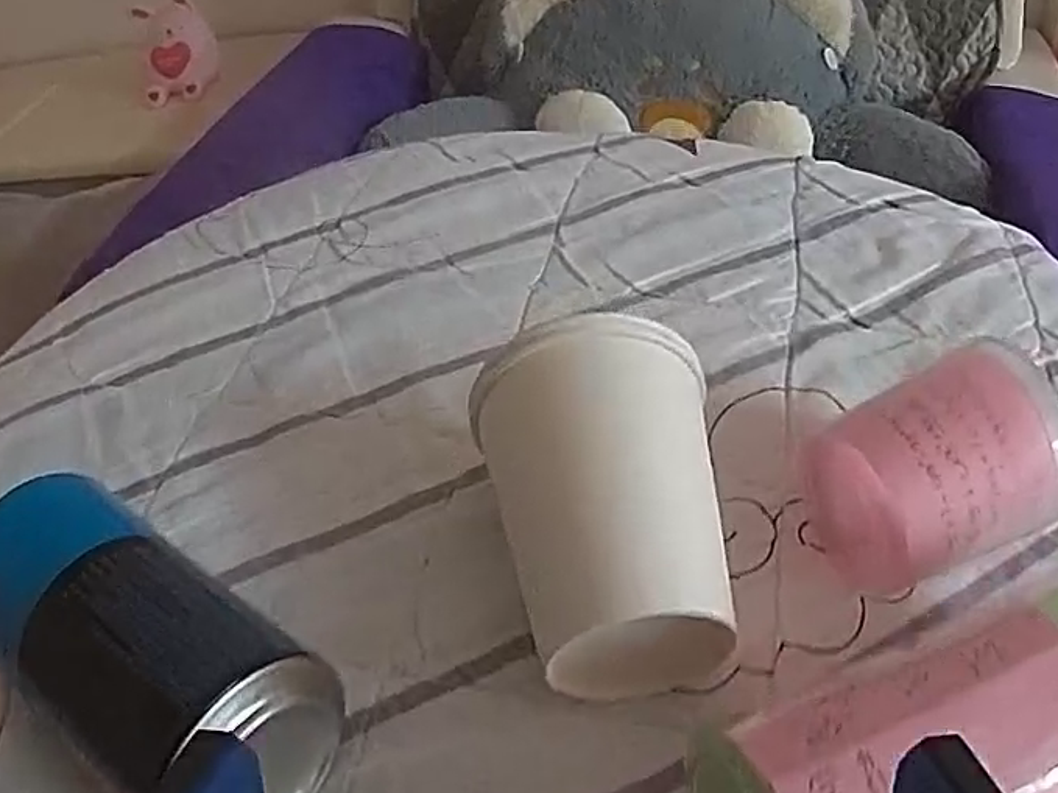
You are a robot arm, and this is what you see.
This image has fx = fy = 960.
Is the grey plush bear seen at (750,44) nearer the camera than the white paper cup seen at (586,418), or is it the reverse? -> The white paper cup
What's the physical length of the white paper cup seen at (586,418)? Round it. -> 11 centimetres
How distant is the white paper cup seen at (586,418) from the grey plush bear seen at (750,44)? Round it. -> 75 centimetres
What gripper opening do I need for the white paper cup seen at (586,418)? Round it. -> 6 centimetres
